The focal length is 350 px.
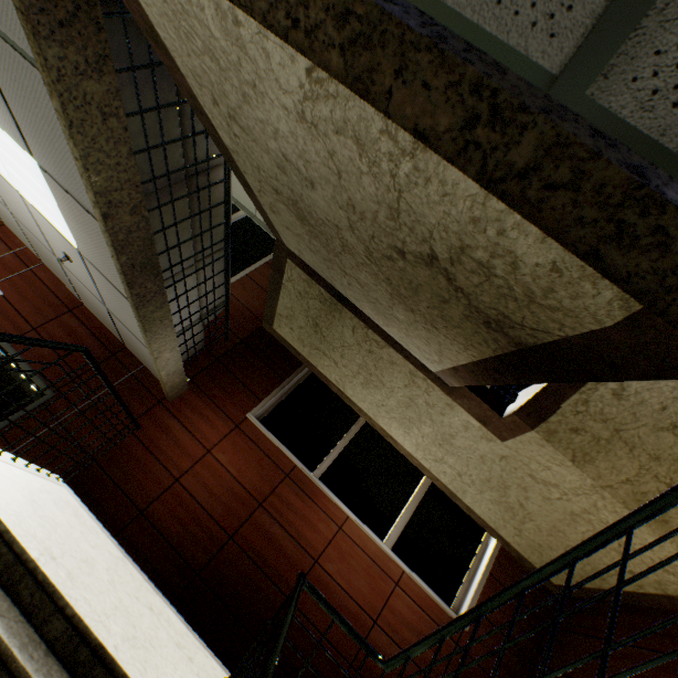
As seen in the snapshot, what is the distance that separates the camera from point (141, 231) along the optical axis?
259cm

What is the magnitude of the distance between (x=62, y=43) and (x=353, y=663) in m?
5.83

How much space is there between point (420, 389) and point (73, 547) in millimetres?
3573

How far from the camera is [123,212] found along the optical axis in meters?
2.36

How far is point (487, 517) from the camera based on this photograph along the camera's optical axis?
5.02 meters

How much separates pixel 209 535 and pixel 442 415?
3225 millimetres

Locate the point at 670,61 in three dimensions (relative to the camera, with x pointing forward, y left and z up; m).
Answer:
(0.53, -0.49, 0.41)

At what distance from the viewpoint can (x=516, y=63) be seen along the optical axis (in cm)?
65

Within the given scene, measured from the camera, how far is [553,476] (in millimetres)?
3709

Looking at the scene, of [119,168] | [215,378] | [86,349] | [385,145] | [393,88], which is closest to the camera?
[393,88]

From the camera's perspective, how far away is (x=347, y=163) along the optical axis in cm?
138

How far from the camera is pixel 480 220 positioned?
106 cm

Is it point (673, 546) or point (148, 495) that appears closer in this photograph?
point (673, 546)

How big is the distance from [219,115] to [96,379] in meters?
4.33

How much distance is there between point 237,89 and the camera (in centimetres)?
156

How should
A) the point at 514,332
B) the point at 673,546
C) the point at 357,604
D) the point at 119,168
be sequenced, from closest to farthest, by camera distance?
the point at 514,332, the point at 119,168, the point at 673,546, the point at 357,604

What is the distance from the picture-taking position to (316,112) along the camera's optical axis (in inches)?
48.4

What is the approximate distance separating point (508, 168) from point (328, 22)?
1.53ft

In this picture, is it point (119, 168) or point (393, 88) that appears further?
point (119, 168)

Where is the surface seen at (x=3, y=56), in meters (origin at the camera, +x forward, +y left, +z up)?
(2.01, 1.89, 1.59)

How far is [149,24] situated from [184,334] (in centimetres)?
341

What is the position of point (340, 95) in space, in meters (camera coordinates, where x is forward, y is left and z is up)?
(1.11, -0.01, 0.76)

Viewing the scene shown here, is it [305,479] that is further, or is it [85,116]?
[305,479]
